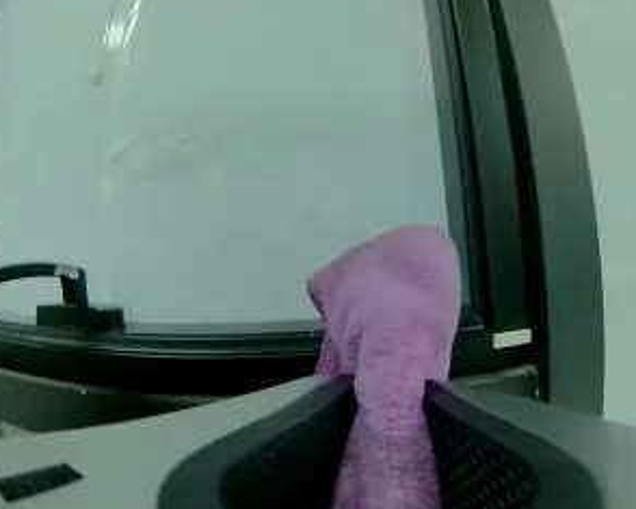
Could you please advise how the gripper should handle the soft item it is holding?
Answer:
Keep a firm, steady grip on the cloth so it doesn't slip out, and let its loose end flex against the surface.
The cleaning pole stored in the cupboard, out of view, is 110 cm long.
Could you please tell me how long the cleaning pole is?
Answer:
The cleaning pole is 110 cm long.
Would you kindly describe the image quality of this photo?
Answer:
Slightly blurry, with a greenish tint.
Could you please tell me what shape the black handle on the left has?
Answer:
It is a bar that bends down at its right end to meet a blocky base.
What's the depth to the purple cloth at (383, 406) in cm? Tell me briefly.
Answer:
10.1 cm.
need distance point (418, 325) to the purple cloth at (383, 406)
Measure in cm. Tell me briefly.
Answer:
Approximately 2.9 cm.
